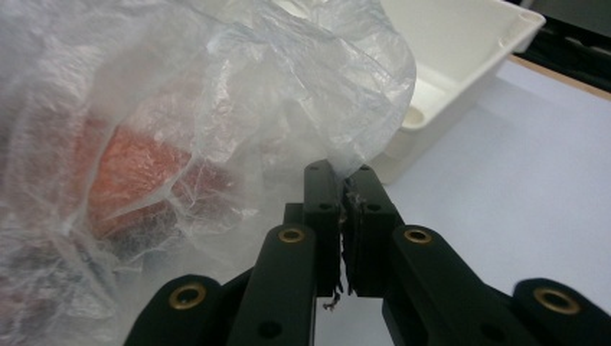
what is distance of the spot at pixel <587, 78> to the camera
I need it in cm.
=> 148.1 cm
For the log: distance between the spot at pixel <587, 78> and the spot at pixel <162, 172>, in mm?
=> 1979 mm
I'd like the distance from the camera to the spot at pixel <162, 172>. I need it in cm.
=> 18.4 cm
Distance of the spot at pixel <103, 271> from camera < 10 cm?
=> no
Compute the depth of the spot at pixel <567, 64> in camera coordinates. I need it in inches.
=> 60.8 in
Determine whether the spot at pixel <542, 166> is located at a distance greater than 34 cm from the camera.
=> no
